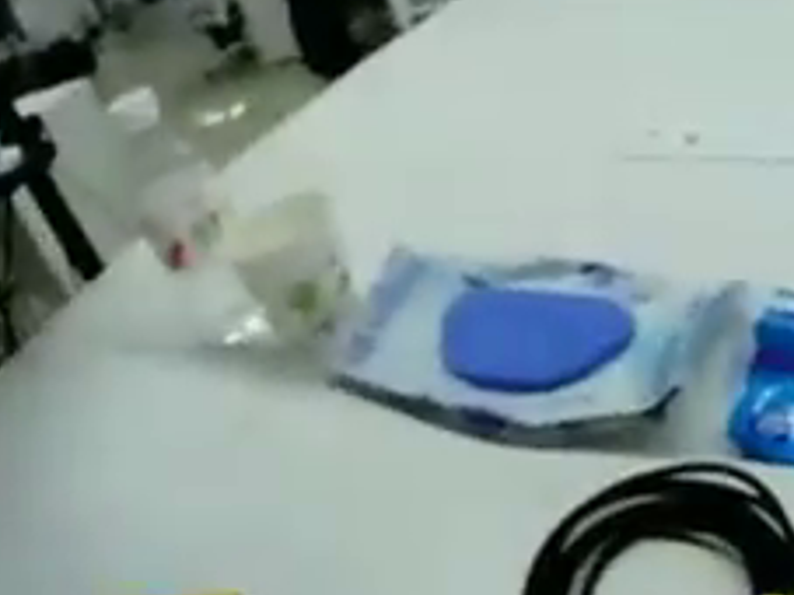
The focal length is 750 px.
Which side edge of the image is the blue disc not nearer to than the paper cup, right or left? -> left
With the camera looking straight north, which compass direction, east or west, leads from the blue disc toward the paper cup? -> west
